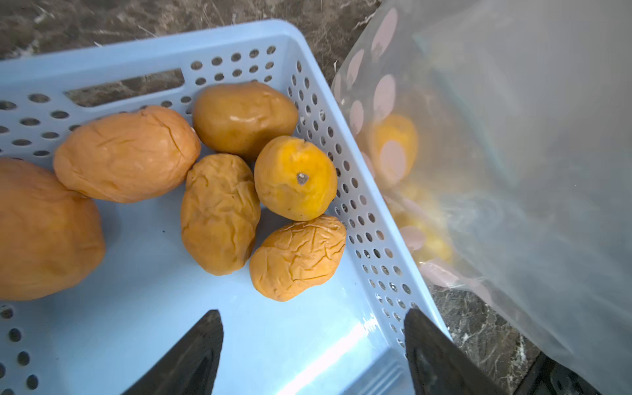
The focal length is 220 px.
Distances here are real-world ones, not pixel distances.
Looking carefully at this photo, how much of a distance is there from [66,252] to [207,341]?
123 mm

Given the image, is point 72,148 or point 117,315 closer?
point 72,148

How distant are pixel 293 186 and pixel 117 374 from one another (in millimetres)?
184

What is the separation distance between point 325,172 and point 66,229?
0.17 metres

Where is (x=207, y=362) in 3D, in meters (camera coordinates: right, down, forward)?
(-0.039, 0.058, 0.083)

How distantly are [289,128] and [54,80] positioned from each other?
0.15m

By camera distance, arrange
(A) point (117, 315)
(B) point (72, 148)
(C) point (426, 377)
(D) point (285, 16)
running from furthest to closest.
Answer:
(D) point (285, 16)
(A) point (117, 315)
(B) point (72, 148)
(C) point (426, 377)

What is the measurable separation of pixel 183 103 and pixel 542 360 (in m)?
0.50

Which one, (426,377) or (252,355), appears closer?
(426,377)

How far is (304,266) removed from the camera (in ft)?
0.57

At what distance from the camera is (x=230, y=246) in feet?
0.55

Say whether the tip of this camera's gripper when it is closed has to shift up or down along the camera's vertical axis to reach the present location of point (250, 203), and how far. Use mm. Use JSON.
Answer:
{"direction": "up", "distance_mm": 45}

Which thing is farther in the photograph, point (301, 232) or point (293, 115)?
point (293, 115)

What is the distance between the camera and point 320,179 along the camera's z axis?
0.505 ft

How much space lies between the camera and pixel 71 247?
0.14 metres

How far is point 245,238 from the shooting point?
0.559 ft

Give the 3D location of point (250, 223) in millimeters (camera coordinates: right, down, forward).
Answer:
(-49, 19, 171)

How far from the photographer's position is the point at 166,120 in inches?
6.05

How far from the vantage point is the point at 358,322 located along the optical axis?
0.23 metres

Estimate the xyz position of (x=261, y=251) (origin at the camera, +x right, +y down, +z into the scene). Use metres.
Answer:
(-0.041, 0.041, 0.176)

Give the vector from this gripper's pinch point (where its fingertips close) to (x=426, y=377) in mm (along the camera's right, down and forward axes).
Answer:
(41, 11, -15)

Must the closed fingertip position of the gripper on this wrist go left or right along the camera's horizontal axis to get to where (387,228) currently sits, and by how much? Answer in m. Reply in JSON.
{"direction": "right", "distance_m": 0.056}

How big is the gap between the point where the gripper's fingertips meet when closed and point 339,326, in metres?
0.14

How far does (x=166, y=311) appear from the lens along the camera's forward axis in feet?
0.59

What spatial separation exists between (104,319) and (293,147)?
0.611 feet

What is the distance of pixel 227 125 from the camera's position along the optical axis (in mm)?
173

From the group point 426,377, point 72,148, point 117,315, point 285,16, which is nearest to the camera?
point 426,377
